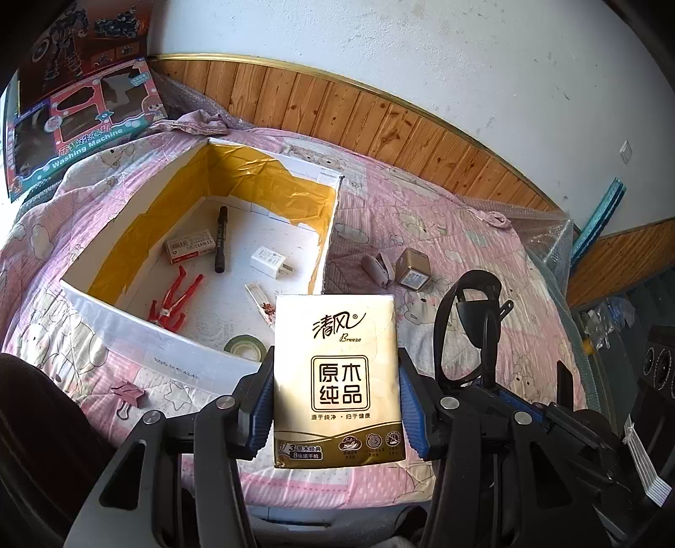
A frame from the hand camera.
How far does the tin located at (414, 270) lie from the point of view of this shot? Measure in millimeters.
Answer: 407mm
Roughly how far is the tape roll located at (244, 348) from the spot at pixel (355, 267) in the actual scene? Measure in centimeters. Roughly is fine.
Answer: 23cm
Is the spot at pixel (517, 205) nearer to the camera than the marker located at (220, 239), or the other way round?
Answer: the marker located at (220, 239)
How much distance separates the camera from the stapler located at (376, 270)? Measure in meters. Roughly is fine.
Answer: 0.41m
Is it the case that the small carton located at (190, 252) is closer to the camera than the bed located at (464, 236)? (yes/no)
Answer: yes
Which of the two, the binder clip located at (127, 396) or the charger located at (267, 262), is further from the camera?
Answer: the charger
